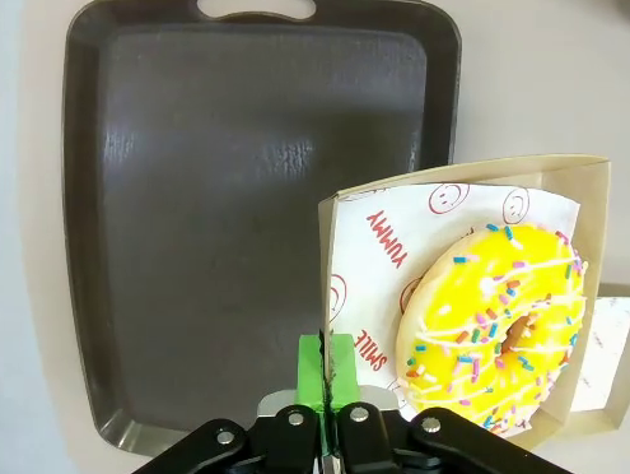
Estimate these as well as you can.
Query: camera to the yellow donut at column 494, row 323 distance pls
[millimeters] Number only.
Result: 153
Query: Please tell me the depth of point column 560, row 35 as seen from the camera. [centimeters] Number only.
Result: 30.3
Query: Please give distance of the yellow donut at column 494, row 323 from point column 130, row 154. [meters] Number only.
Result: 0.292
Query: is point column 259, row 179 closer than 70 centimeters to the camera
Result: Yes
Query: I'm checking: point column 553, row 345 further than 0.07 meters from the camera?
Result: Yes
